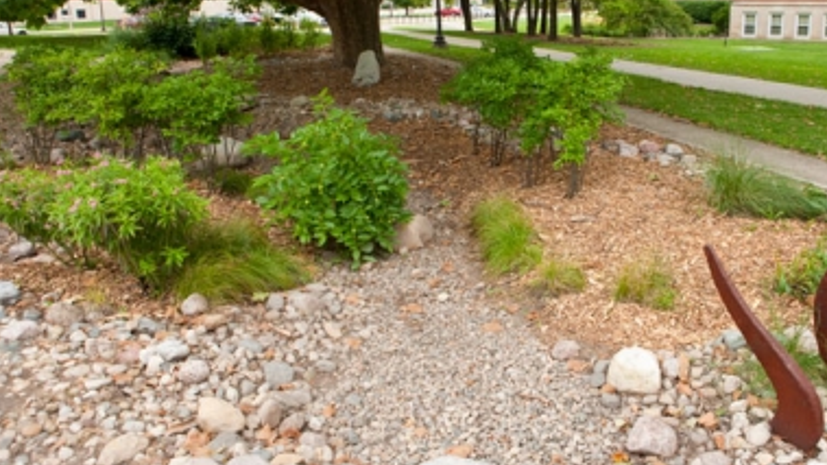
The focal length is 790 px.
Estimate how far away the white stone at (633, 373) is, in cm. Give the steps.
Endpoints: (606, 372), (661, 372)
Actual size ~ 25.9 cm
Apparent size = 661 - 606 = 55 px
Depth = focal length * actual size / apparent size = 790 * 25.9 / 55 = 372.0 cm
